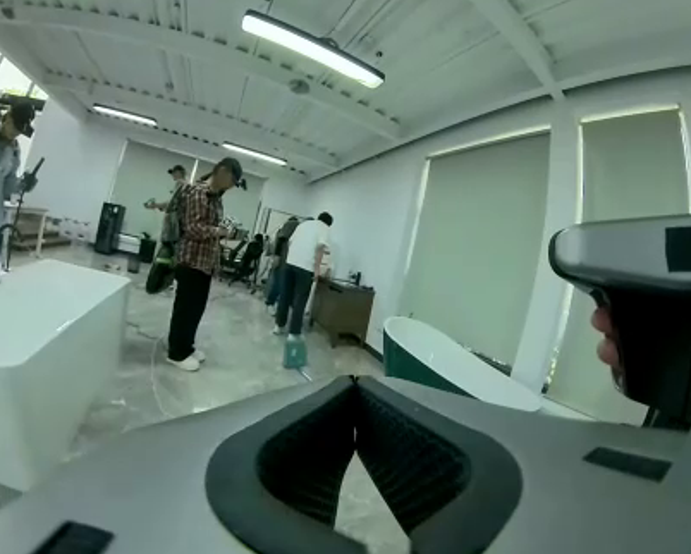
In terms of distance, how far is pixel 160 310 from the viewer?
270.1 centimetres

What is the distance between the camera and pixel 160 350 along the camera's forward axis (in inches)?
75.51

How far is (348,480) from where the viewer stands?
1.198 metres

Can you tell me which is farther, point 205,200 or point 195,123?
point 195,123

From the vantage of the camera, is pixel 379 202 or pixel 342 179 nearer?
pixel 379 202

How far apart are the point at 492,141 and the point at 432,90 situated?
31.97 inches

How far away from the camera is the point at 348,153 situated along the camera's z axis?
434.6 centimetres

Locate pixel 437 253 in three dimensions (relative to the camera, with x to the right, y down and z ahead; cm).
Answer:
(101.2, -24.7, 276.0)

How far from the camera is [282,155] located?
4.513 metres

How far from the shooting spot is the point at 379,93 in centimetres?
246.6

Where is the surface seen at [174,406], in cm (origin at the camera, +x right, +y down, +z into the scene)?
(-102.6, 79.8, 135.5)

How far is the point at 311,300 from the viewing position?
3.940 m

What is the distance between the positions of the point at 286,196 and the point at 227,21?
3.447 m

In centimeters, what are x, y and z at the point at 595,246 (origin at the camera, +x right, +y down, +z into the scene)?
(11.6, -1.1, 9.2)

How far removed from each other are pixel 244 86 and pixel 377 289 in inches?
124.66

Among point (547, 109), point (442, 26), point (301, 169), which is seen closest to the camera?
point (442, 26)

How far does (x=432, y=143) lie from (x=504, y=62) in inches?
54.27

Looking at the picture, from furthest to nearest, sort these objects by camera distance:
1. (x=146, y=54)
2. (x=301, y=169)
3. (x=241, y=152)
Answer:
(x=301, y=169)
(x=241, y=152)
(x=146, y=54)

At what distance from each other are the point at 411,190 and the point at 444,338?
185.2 cm

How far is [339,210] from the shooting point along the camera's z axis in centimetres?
456.0

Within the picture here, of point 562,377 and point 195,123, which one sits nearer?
point 562,377

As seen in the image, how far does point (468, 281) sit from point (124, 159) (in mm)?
6179

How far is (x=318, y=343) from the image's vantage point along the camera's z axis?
3238mm
